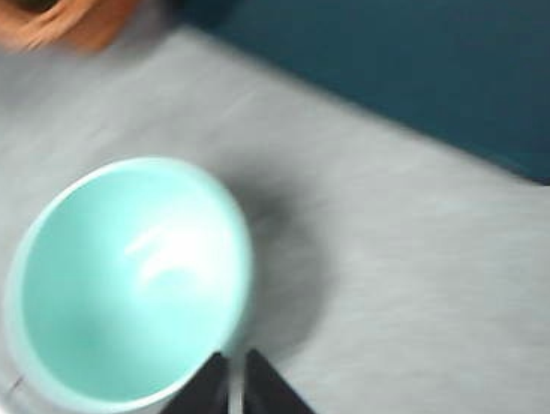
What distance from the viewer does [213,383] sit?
106mm

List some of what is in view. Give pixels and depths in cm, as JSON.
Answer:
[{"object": "teal bowl", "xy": [129, 282], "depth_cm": 36.7}]

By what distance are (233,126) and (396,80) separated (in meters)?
0.09

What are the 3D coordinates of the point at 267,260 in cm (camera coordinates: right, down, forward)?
(-0.4, 2.8, 35.0)

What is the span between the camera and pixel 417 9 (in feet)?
1.23

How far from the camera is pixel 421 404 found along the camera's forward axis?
30.4cm

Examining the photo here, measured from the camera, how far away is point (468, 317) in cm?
31.2

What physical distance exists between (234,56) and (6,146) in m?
0.16

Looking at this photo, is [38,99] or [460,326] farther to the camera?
[38,99]

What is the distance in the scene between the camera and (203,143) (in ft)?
1.27

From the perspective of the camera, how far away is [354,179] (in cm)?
35.3

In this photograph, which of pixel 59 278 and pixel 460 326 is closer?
pixel 460 326

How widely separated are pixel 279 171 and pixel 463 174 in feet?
0.31

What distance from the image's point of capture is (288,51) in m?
0.39

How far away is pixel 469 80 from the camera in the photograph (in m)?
0.35

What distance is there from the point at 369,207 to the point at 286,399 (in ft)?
0.82

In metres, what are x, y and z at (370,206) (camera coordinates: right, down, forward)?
(0.048, 0.000, 0.344)

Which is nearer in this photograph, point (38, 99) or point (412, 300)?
point (412, 300)
